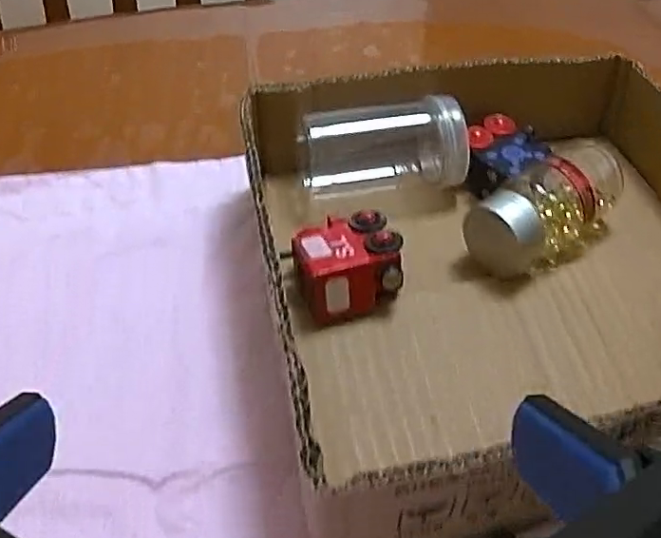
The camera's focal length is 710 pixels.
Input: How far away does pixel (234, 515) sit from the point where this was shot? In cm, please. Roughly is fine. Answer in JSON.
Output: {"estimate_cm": 28}
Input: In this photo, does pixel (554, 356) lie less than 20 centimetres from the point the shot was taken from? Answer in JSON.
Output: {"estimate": false}
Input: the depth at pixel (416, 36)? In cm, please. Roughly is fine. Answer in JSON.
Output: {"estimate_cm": 58}
